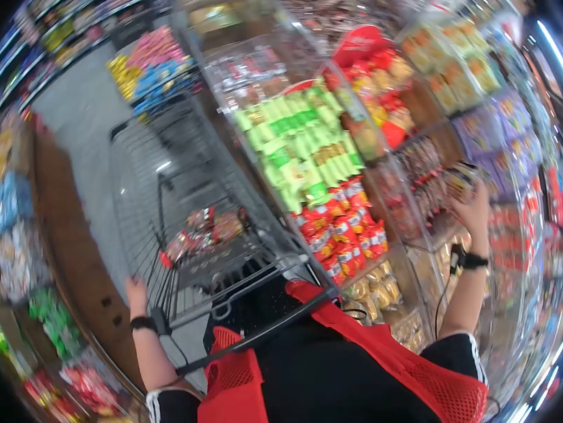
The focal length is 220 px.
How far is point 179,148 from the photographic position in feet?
3.943

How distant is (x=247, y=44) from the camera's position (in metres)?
0.644

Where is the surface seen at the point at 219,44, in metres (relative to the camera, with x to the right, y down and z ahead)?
(-0.357, -0.925, 0.902)

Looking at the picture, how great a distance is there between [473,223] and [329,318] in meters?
0.374

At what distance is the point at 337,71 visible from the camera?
0.471 meters

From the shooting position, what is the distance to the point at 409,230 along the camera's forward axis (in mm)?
612

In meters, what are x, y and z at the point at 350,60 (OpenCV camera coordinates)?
(0.205, -0.453, 0.510)

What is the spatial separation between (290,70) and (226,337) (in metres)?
0.889

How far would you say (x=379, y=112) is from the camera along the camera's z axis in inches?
19.38

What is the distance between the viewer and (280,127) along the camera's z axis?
555 mm

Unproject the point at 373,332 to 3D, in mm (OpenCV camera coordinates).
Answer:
(167, 225, 328)

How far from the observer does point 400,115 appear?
54.1cm

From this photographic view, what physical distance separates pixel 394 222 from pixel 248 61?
787mm

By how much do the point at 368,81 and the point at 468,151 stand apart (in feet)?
1.296

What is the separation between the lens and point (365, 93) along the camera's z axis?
1.574 feet

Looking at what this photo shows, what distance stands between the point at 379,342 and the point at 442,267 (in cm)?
41.1

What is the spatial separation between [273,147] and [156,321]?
0.512 metres

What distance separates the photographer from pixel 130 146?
736 millimetres
